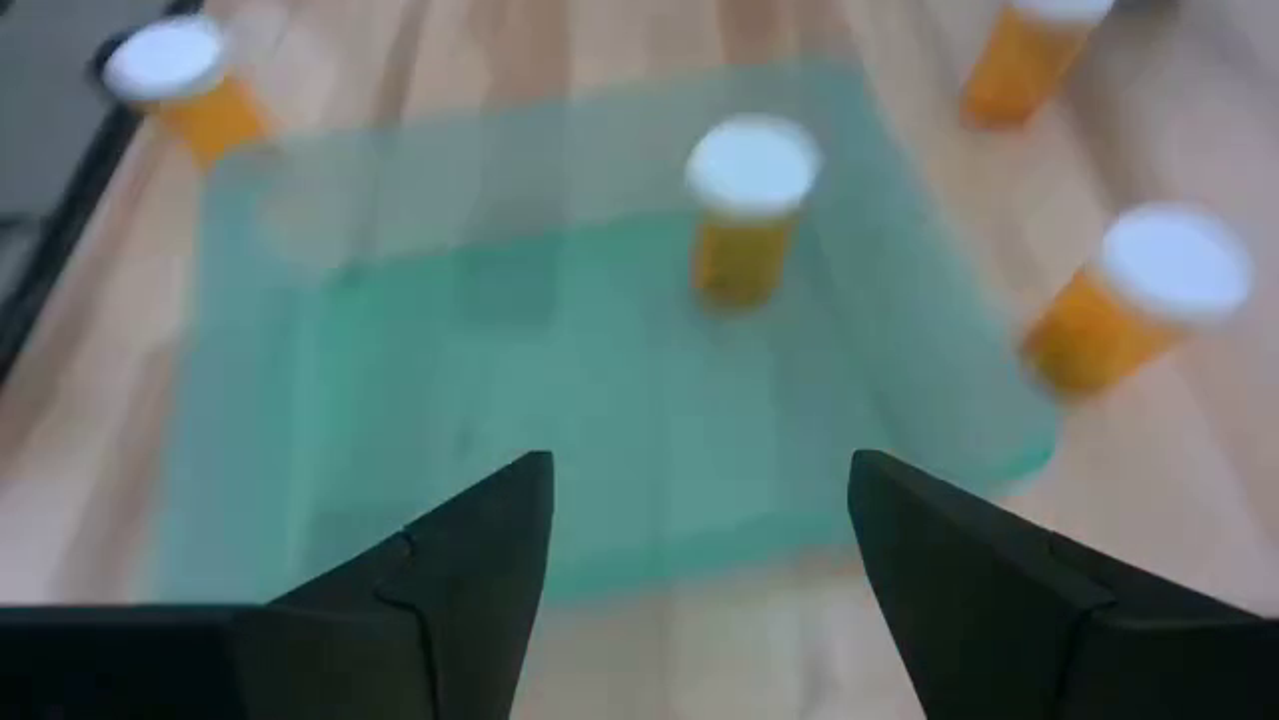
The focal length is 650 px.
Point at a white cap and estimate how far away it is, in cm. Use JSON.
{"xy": [752, 167], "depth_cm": 23.3}
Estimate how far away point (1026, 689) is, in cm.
6.4
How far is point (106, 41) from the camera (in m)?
0.387
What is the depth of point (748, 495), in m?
0.243
